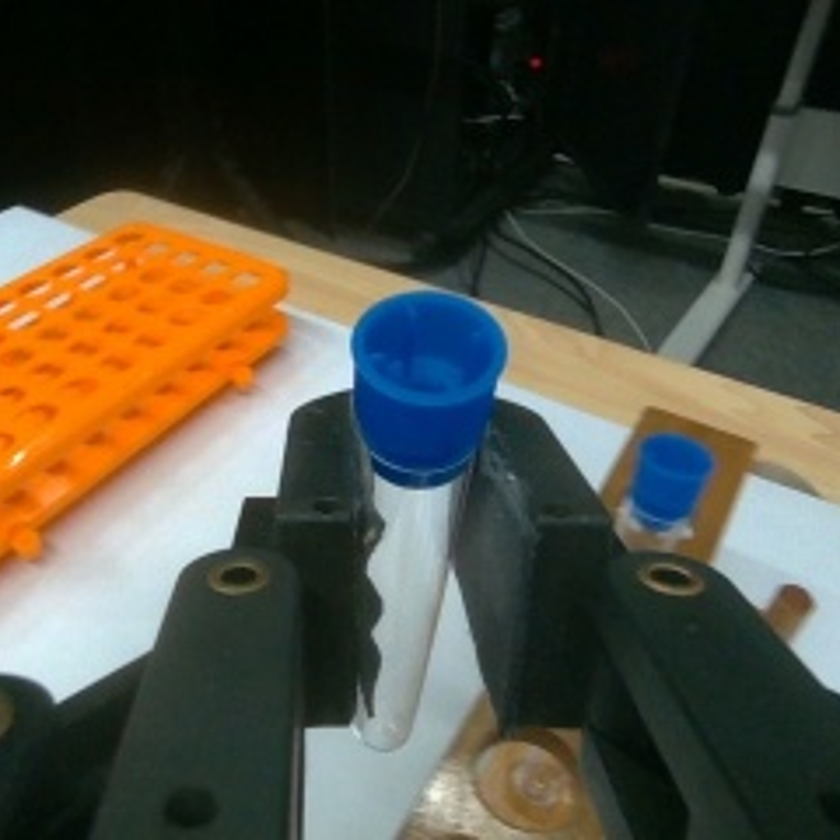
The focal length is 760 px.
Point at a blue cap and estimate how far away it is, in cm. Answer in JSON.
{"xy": [425, 337], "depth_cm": 7.1}
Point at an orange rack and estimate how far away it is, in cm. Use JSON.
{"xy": [22, 393], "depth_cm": 33.1}
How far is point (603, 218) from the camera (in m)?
1.934
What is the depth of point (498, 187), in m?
1.845
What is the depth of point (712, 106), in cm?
185.3
